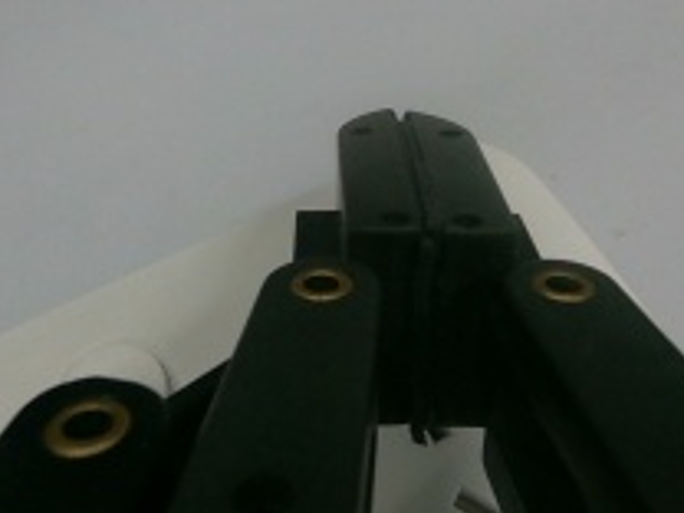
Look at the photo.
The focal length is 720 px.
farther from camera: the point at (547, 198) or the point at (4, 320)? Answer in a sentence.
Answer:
Of the point at (547, 198) and the point at (4, 320), the camera is farther from the point at (4, 320).
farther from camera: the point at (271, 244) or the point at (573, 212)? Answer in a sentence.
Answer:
Of the point at (271, 244) and the point at (573, 212), the camera is farther from the point at (573, 212).
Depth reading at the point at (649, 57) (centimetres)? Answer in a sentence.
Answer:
The camera's distance to the point at (649, 57) comes out to 17.4 centimeters.
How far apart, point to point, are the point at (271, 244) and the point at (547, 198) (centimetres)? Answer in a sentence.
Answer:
Measured in 3D, the distance from the point at (271, 244) to the point at (547, 198) is 4.2 centimeters.
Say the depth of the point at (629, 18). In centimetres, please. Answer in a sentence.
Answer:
The range from the camera to the point at (629, 18) is 18.0 centimeters.
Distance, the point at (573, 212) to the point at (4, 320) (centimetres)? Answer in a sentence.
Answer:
The vector from the point at (573, 212) to the point at (4, 320) has a length of 11.8 centimeters.
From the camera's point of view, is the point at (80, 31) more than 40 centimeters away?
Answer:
no
